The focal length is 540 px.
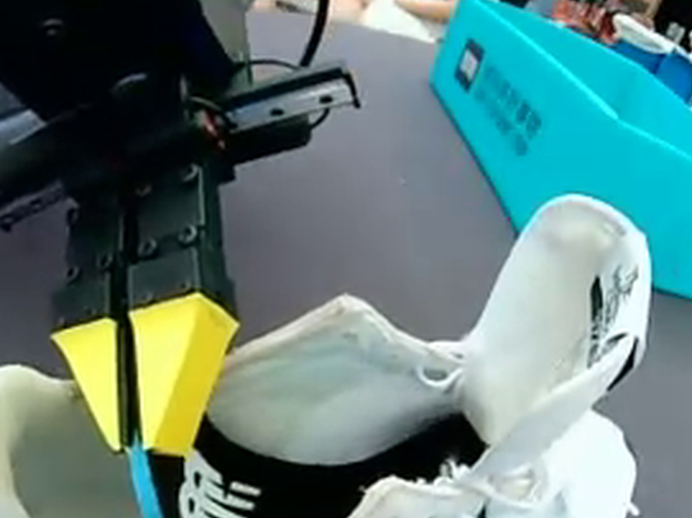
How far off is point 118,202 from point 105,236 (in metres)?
0.012

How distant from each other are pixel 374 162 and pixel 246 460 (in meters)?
0.346

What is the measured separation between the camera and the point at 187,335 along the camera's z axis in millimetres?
124

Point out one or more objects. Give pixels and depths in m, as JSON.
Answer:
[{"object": "insole", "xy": [154, 511], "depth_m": 0.116}]

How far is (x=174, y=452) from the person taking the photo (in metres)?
0.120

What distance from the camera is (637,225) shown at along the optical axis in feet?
1.344

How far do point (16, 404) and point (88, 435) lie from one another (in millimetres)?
29

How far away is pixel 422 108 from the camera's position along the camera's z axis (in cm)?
61.2

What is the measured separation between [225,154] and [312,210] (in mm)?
227

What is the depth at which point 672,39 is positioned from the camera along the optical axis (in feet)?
17.613

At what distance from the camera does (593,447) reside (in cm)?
21.4

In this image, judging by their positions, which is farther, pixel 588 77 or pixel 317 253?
pixel 588 77

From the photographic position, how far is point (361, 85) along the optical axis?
0.620m

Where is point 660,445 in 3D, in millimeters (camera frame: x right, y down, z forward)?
(222, 114, 313)

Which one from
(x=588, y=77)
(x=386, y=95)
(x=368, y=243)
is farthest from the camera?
(x=588, y=77)

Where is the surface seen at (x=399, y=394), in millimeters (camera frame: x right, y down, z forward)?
(18, 44, 173)

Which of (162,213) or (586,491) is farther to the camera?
(586,491)

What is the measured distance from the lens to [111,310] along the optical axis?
0.427 ft
